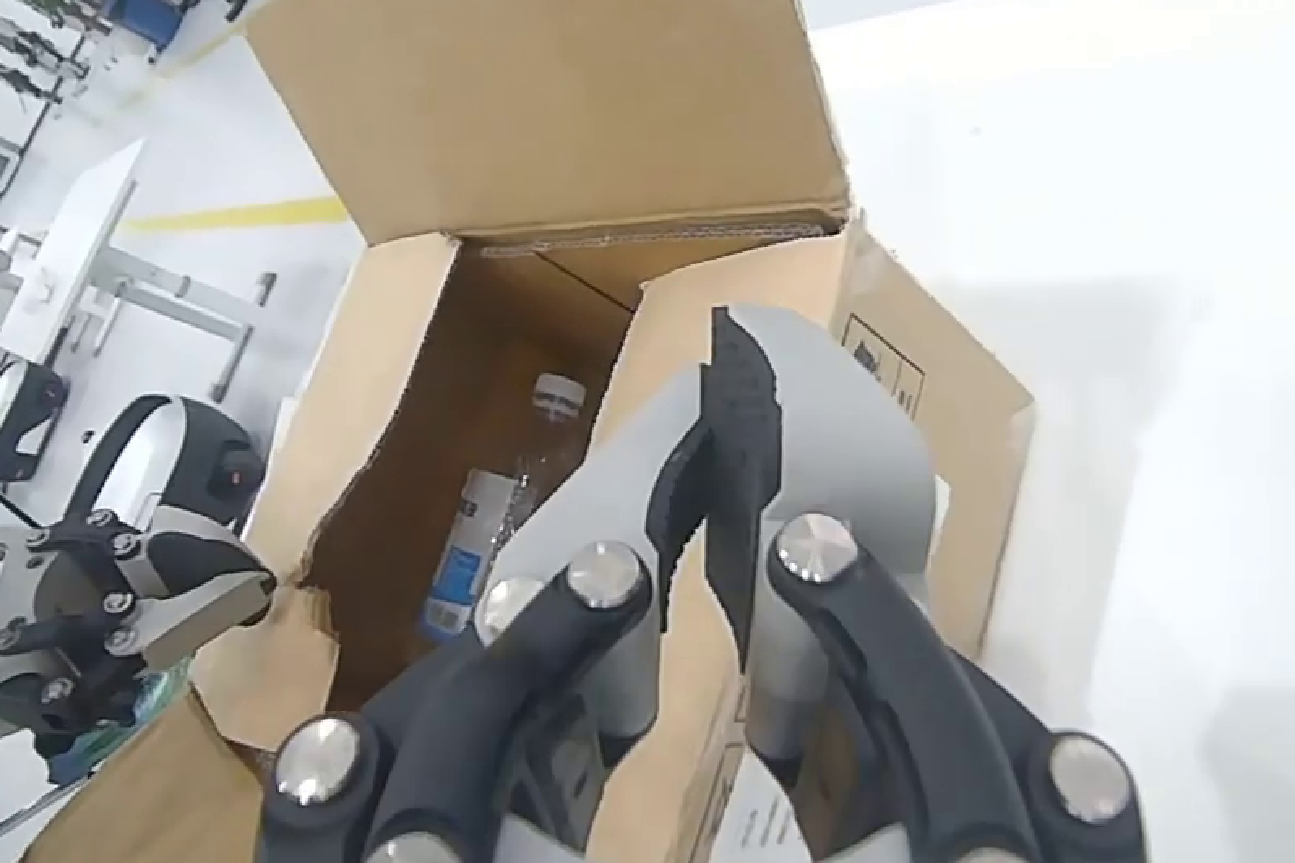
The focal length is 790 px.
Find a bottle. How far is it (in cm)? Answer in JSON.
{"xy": [494, 503], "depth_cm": 43.2}
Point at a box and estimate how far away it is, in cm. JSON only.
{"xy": [550, 80], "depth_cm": 25.0}
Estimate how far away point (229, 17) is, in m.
4.550
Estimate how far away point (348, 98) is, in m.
0.329
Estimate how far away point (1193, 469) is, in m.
0.280
